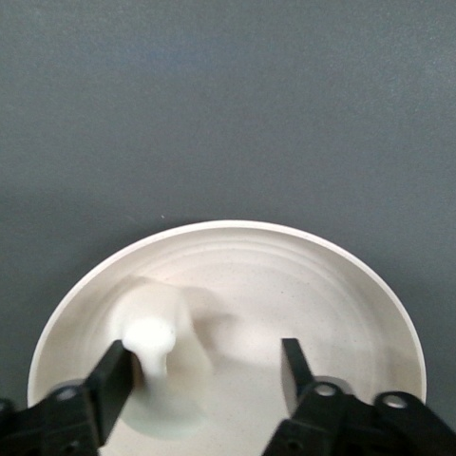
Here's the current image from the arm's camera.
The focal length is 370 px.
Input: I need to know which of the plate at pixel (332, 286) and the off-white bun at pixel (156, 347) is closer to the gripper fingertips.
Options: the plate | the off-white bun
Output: the off-white bun
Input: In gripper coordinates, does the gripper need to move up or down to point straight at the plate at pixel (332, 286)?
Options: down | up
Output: up
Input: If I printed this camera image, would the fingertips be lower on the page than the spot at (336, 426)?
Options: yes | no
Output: no
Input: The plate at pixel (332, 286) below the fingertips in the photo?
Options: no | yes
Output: no
